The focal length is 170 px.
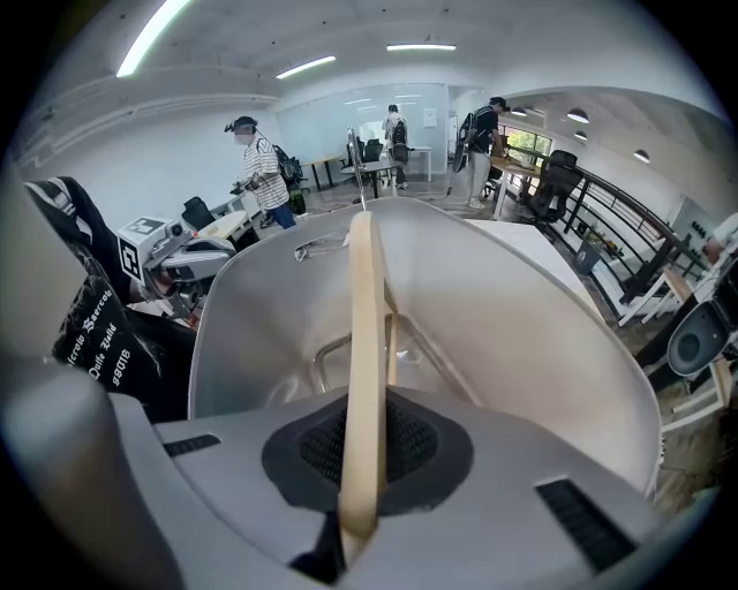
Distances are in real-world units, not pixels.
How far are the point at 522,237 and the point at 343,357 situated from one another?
79.6cm

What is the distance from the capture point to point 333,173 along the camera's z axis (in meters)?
4.625

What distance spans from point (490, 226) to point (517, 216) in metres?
2.725

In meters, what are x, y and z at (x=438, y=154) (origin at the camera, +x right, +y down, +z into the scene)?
(2.031, -4.311, 4.091)

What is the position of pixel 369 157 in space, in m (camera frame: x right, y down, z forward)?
(-0.019, -4.014, 4.089)

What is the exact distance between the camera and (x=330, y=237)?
229mm

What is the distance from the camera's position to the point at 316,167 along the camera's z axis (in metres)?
4.410

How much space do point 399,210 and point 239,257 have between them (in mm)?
222

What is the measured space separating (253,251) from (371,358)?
0.656 ft

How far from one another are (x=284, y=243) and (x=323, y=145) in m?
6.189

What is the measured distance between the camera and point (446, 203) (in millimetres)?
2794

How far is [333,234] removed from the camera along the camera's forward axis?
22.8 centimetres

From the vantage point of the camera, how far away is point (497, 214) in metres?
2.111

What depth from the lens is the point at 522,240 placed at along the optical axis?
1.778 ft

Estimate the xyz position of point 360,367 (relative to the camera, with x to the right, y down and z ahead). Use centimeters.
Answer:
(-0.5, 3.4, 8.5)

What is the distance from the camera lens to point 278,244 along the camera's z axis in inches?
8.01

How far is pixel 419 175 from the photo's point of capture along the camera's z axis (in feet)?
13.587
